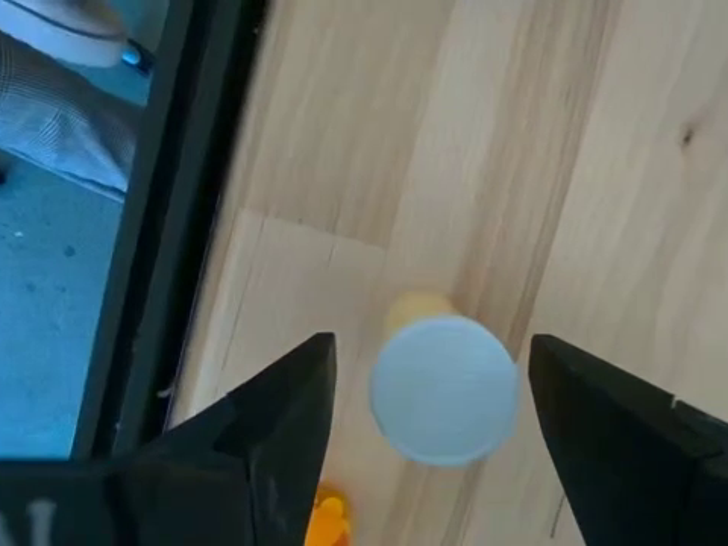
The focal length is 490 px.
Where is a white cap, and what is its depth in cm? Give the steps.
Pixel: (445, 385)
Endpoints: (445, 316), (445, 464)
Size in pixels = 464 - 316 = 148 px
Real size: about 2.7 cm
Depth = focal length * real size / size in pixels = 490 * 2.7 / 148 = 8.9 cm
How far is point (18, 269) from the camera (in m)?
0.915
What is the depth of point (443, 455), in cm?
9.0
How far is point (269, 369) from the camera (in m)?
0.082
